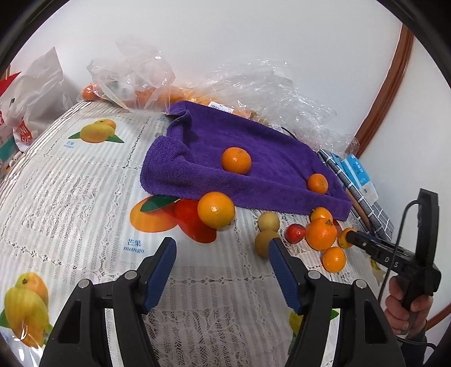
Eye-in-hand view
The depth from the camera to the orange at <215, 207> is 0.149 meters.
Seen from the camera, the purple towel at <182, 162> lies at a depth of 0.150 meters.
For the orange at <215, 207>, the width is 0.033 meters.
